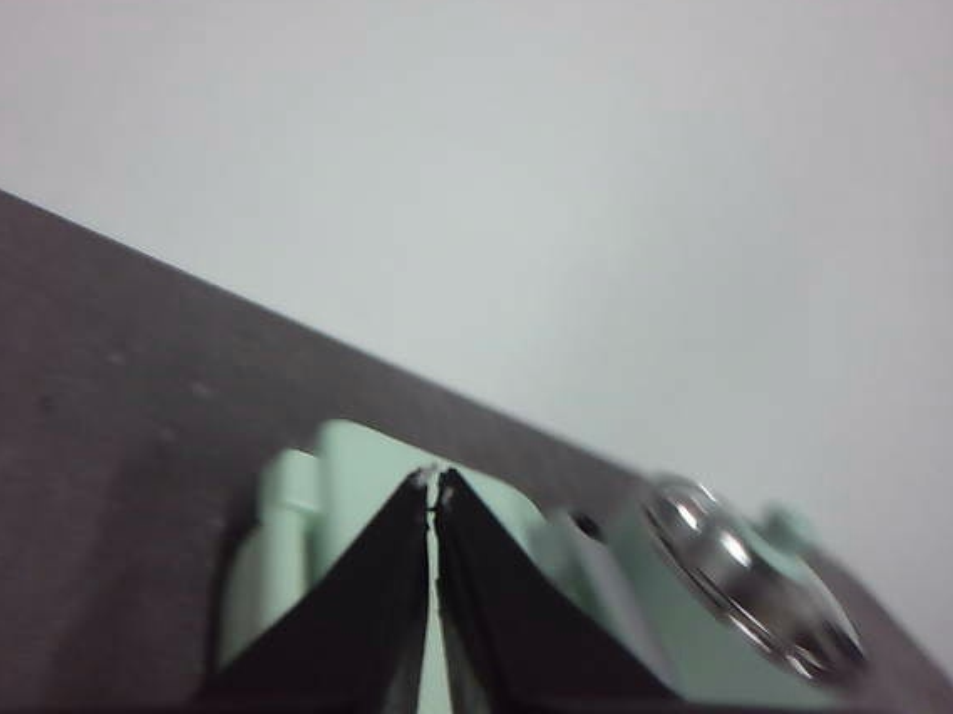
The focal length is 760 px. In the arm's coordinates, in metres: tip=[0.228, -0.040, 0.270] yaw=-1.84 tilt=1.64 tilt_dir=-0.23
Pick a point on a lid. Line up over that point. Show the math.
Lid: at (757, 580)
Where the gripper would land: below the picture
Gap right in the picture: about 0.267 m
Gap up in the picture: about 0.277 m
Picture right, in the arm's axes = (cos(yaw), sin(yaw)) = (cos(-1.84), sin(-1.84)) = (-0.266, -0.964)
Picture up, in the arm's axes = (-sin(yaw), cos(yaw)) = (0.964, -0.266)
Move = gap right * picture right + gap up * picture up = 0.267 * (-0.266, -0.964) + 0.277 * (0.964, -0.266) = (0.196, -0.331) m
Goal = tip + move = (0.228, -0.040) + (0.196, -0.331) = (0.424, -0.371) m
Length of the move = sqrt(0.196^2 + (-0.331)^2) = 0.385 m
Lined up before the move (within 0.02 m)? 0.385 >= 0.02, so no
